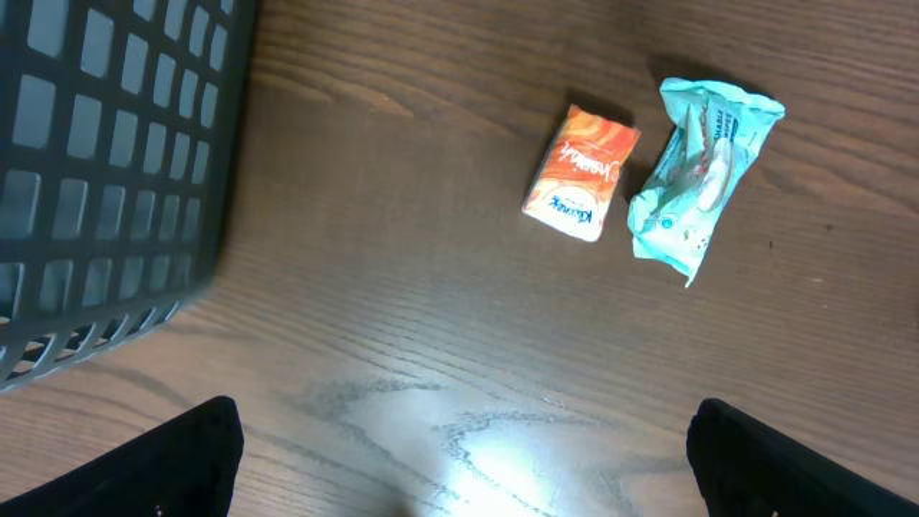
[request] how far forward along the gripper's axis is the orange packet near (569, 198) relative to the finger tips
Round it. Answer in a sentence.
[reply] The axial distance from the jaws to the orange packet near (569, 198) is 20cm.
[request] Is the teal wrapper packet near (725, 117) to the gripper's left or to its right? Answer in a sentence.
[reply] Measured against the claw, the teal wrapper packet near (725, 117) lies right.
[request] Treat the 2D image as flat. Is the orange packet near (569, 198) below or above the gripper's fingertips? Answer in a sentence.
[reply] The orange packet near (569, 198) appears above the gripper's fingertips in the 2D image.
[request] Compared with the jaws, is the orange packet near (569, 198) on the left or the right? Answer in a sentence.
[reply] Horizontally, the orange packet near (569, 198) is offset from the gripper to the right.
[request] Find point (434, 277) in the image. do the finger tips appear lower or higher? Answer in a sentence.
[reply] The finger tips are lower in the image.
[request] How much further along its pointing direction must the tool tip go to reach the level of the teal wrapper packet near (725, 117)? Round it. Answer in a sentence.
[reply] Looking down the gripper's axis, the fingertips are behind the teal wrapper packet near (725, 117) by 21cm.
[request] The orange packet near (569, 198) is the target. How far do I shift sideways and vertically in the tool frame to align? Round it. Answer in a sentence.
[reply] The sideways and vertical offset from the gripper's axis to the orange packet near (569, 198) is 7cm right and 2cm down.
